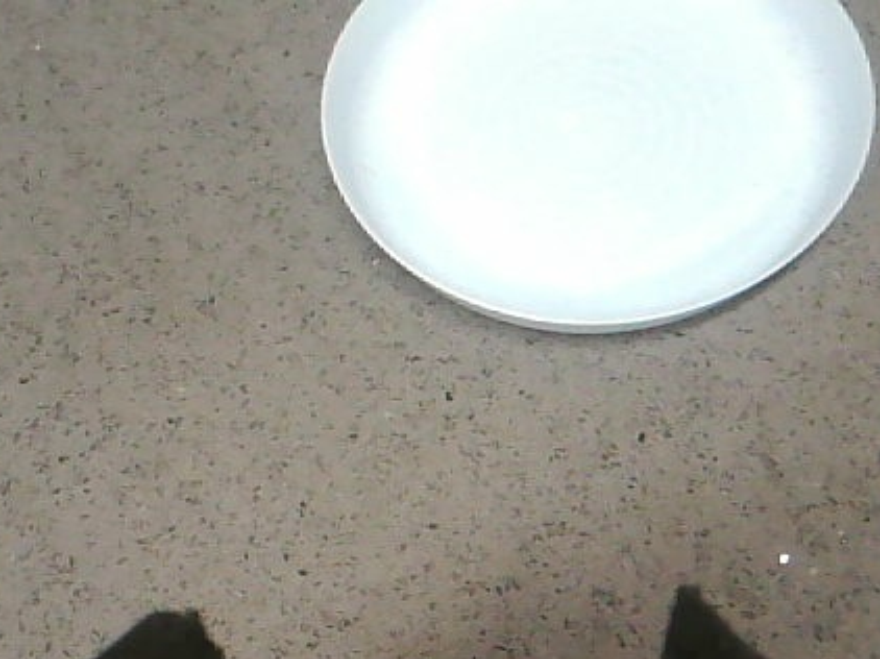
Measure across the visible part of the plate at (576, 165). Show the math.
Actual size ≈ 17.4 cm
Opposite edges: (330, 166), (862, 166)
Apparent size = 862 - 330 = 532 px
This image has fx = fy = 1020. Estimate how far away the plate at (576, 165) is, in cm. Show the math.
Distance from the camera = focal length · actual size / apparent size = 1020 · 17.4 / 532 = 33.4 cm
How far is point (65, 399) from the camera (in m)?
0.34
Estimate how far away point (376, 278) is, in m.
0.35
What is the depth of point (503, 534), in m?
0.31
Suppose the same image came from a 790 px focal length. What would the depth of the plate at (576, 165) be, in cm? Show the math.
Distance from the camera = focal length · actual size / apparent size = 790 · 17.4 / 532 = 25.8 cm
